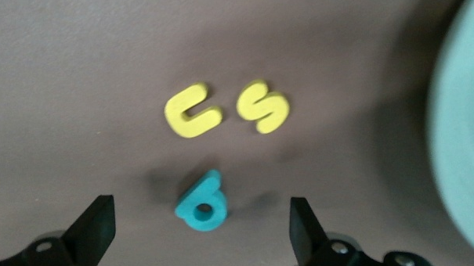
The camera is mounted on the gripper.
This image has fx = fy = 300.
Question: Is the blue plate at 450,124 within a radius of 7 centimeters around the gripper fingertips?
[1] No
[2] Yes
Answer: [1]

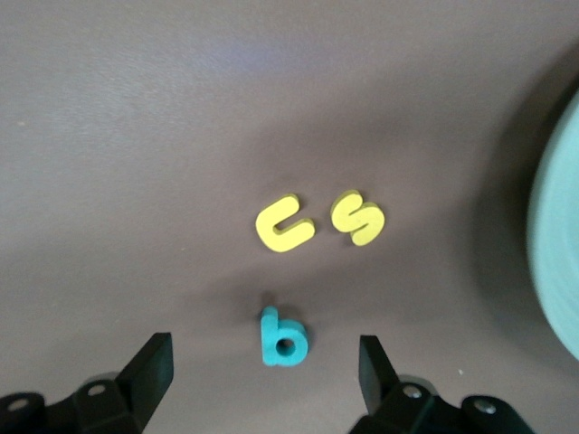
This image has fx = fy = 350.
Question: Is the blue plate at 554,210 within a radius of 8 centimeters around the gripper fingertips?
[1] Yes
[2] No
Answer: [2]

